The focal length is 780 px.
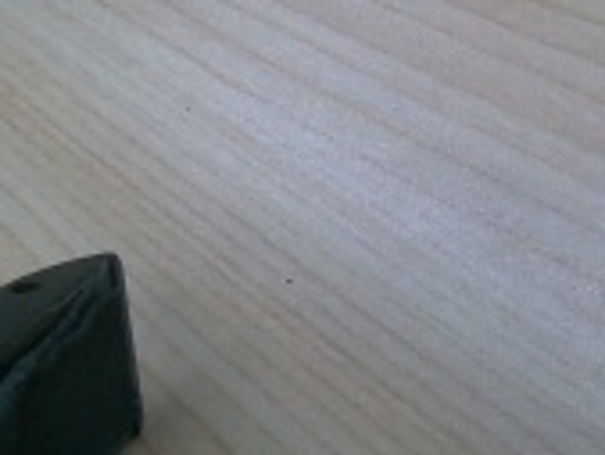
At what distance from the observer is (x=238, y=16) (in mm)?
151

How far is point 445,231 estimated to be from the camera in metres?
0.124

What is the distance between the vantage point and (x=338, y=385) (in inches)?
4.54

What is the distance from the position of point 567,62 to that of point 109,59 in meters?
0.084

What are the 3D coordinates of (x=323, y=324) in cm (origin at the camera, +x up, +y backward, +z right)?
(-1.5, -12.0, 0.4)

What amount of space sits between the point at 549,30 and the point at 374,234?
0.051 m

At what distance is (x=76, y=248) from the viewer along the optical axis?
0.439 ft

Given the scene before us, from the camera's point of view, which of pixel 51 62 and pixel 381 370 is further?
pixel 51 62

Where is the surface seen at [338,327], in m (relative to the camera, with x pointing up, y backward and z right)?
(-0.015, -0.119, 0.006)

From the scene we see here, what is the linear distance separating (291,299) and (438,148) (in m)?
0.036

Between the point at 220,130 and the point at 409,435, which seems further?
the point at 220,130

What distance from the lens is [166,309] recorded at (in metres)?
0.126

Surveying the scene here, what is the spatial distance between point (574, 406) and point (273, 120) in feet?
0.229

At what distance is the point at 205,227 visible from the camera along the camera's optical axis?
131 mm

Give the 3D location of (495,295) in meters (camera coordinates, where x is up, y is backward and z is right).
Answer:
(-0.011, -0.117, 0.030)

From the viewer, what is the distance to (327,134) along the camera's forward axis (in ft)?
0.445

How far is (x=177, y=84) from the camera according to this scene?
14.6 centimetres

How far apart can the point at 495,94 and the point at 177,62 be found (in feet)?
0.191

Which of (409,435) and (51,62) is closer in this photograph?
(409,435)

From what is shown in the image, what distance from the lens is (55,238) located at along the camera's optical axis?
135 mm
